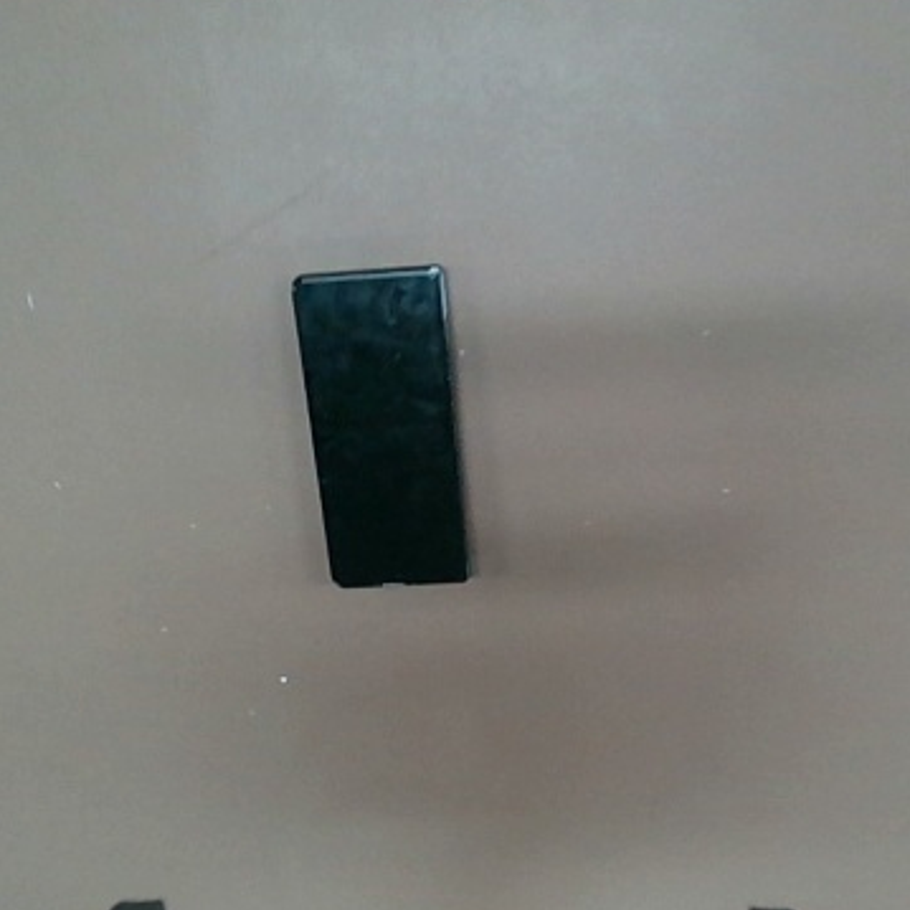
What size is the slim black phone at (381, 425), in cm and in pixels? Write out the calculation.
Real span ≈ 15.5 cm
Opposite edges: (368, 272), (395, 582)
Span in pixels = sqrt((395 - 368)^2 + (582 - 272)^2) = 311 px
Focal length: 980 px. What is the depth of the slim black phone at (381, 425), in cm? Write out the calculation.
Distance from the camera = focal length * real span / span in pixels = 980 * 15.5 / 311 = 48.8 cm
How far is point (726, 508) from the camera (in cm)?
50.2
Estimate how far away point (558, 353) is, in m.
0.473
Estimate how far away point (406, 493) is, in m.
0.493
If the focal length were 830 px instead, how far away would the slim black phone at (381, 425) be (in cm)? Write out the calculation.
Distance from the camera = focal length * real span / span in pixels = 830 * 15.5 / 311 = 41.4 cm
